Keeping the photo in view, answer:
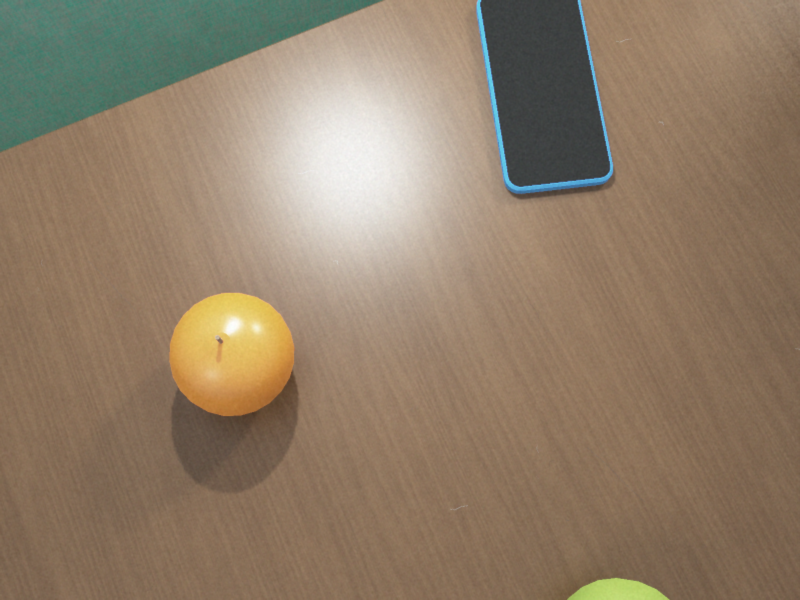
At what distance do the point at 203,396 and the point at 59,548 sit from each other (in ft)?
0.43

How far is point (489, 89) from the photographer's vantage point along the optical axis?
1.910 feet

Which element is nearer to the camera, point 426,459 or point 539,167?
point 426,459

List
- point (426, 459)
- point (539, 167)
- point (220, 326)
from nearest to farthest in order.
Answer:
point (220, 326), point (426, 459), point (539, 167)

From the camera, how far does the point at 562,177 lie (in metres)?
0.56

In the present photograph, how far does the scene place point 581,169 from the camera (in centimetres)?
56.2

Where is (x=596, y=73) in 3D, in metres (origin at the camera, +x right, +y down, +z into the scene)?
(0.131, -0.151, 0.589)

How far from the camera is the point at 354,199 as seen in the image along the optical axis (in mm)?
566

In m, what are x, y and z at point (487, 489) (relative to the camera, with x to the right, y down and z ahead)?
(0.051, 0.111, 0.517)

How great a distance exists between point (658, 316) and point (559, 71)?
0.568ft

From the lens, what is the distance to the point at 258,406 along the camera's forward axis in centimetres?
49.6

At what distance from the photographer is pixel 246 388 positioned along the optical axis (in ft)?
1.57

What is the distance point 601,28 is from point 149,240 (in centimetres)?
33.2

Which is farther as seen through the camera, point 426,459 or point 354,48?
point 354,48

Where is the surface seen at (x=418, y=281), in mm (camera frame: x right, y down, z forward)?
(12, -12, 551)

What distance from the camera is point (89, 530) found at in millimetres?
513

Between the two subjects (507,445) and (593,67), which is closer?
(507,445)

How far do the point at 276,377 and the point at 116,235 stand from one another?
15.7 cm

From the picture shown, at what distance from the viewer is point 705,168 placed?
57.0 centimetres

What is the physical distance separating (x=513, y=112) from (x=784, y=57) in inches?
7.45

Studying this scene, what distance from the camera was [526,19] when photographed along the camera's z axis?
0.59 m

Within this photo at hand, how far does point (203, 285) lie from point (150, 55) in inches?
13.21

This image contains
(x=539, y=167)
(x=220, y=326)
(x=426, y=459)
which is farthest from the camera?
(x=539, y=167)
